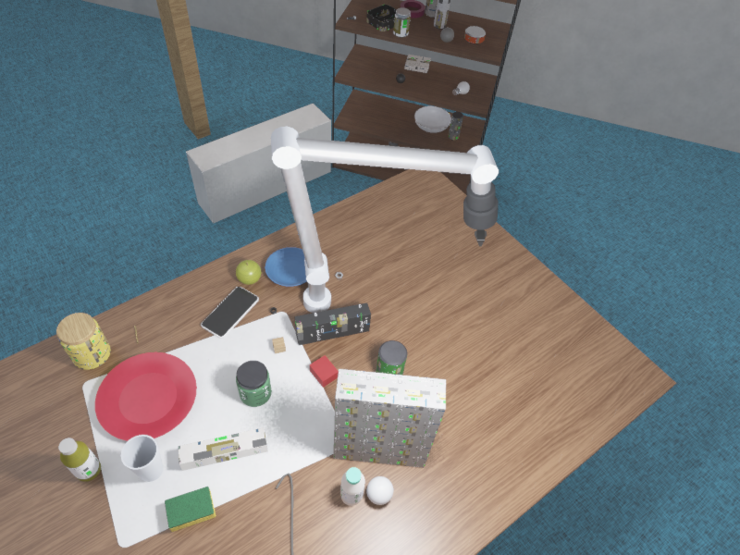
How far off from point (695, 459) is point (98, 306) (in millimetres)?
2443

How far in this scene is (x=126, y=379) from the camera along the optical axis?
54.91 inches

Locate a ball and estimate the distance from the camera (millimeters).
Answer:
[379,490], 1227 millimeters

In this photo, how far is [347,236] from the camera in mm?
1724

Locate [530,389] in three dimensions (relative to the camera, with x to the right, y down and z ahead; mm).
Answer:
(393, 276, 1454)

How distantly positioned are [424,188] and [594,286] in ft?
4.100

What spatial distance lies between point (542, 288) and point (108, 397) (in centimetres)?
114.5

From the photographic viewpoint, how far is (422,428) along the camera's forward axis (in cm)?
115.4

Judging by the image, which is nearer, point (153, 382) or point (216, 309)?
point (153, 382)

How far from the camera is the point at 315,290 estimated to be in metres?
1.495

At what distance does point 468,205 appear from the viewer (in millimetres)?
1345

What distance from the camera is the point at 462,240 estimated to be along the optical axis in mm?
1742

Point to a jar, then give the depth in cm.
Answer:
(253, 383), 130.9 cm

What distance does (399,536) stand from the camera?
1.227 metres

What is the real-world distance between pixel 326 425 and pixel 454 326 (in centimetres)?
43.0

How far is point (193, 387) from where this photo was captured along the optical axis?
4.535ft

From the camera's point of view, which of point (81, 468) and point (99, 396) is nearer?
point (81, 468)

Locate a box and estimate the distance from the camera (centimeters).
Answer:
(332, 324), 145.2 centimeters

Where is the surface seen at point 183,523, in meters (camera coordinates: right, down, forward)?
(-0.373, 0.492, 1.187)

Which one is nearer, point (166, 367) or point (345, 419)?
point (345, 419)
